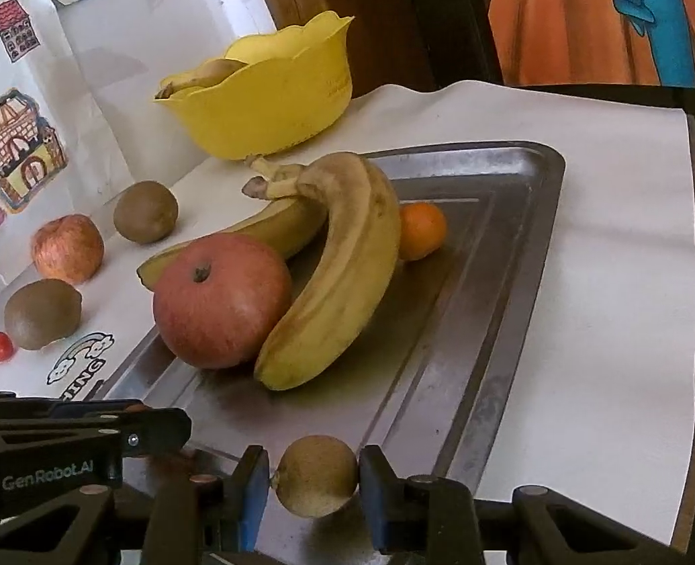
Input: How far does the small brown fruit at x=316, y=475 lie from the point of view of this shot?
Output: Around 12.7 cm.
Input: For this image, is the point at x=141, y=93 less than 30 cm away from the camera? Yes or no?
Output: no
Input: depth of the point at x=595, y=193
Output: Estimated at 28.2 cm.
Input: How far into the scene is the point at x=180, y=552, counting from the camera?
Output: The point at x=180, y=552 sits about 6.3 cm away.
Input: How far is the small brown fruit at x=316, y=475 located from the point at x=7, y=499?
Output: It's about 8.4 cm.
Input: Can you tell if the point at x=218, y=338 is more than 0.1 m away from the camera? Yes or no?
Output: yes
